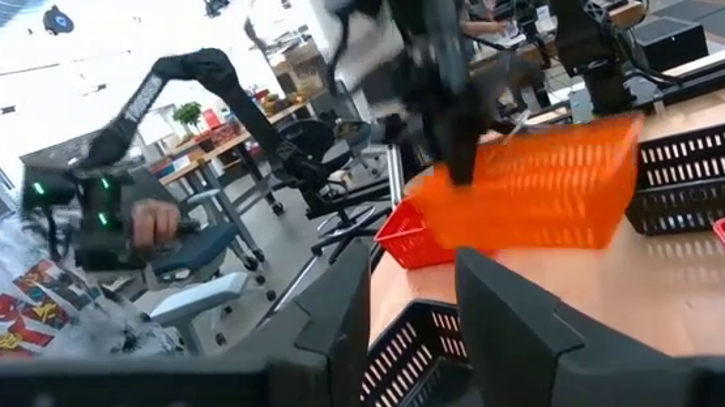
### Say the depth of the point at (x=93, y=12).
I'd estimate 363.7 cm.

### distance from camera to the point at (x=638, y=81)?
About 65.5 cm from the camera.

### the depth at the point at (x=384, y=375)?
Maybe 34.3 cm.

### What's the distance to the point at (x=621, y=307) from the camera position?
Depth: 32.0 cm.

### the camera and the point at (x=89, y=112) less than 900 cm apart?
yes

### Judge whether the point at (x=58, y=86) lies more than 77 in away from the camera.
yes

